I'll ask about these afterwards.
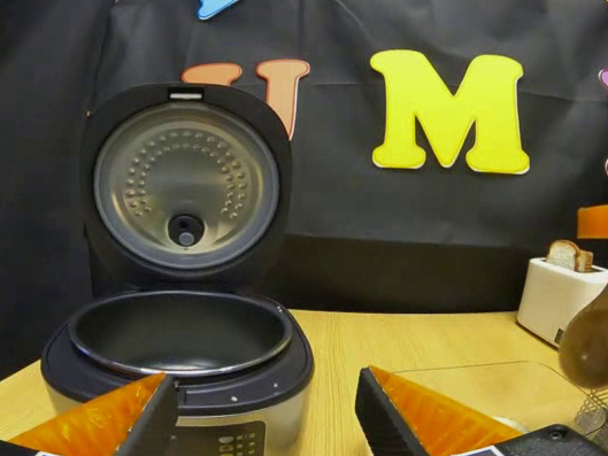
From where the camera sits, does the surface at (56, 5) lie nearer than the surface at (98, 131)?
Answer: no
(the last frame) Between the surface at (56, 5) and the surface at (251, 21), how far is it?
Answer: 0.547 m
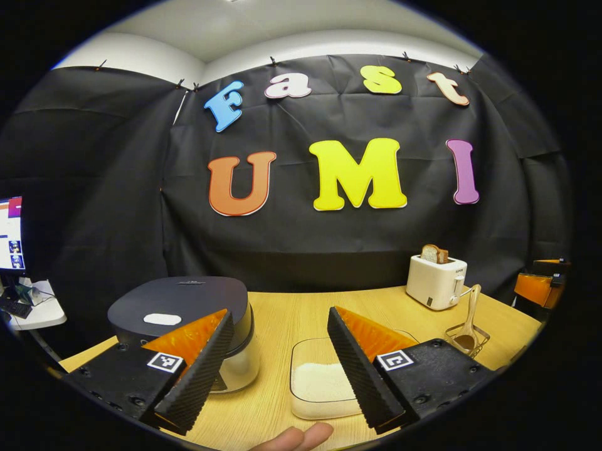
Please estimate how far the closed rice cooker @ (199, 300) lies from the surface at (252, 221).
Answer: 0.516 m
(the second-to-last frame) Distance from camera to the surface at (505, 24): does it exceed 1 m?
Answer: no
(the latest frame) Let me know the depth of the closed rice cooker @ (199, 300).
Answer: 0.235 m
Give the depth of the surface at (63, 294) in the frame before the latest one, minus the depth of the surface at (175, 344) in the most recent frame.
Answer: 0.677 m
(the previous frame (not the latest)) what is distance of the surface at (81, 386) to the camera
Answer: 0.174 m
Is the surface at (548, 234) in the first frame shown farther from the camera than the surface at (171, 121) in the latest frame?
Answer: no
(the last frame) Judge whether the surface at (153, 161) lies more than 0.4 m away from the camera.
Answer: yes
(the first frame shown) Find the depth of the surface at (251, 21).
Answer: 0.753 m
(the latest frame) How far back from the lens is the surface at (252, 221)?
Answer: 0.730 m
